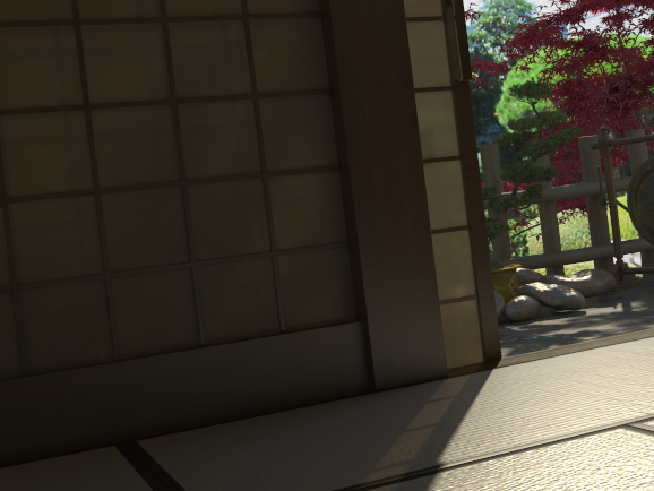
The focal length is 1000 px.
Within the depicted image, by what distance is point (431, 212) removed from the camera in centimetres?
350

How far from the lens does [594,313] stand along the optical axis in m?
5.23

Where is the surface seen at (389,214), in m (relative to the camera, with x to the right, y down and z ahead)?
(0.20, -0.10, 3.23)

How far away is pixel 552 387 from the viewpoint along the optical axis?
9.41ft

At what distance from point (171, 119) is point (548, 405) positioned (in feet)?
4.61

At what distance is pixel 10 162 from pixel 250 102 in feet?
2.40

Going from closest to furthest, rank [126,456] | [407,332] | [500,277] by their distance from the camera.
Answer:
[126,456], [407,332], [500,277]

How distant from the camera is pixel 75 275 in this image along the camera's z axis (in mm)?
2992

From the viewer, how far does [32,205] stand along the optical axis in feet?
9.69

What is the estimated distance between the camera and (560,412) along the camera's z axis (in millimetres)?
2537

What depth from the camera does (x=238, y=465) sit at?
8.04 feet

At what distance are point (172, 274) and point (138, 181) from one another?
296 millimetres

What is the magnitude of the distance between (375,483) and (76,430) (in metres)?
1.16

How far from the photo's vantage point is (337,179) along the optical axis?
327cm

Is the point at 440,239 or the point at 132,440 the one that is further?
the point at 440,239

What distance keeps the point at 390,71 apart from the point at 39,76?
1073 mm

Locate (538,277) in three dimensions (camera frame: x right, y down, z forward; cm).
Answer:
(127, 20, 598)

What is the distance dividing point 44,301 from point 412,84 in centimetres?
132

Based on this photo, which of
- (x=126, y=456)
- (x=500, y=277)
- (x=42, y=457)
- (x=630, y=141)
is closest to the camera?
(x=126, y=456)

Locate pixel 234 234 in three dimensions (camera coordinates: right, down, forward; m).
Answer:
(-0.28, -0.03, 3.15)

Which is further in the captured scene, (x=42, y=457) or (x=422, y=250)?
(x=422, y=250)

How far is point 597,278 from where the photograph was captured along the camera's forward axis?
568cm
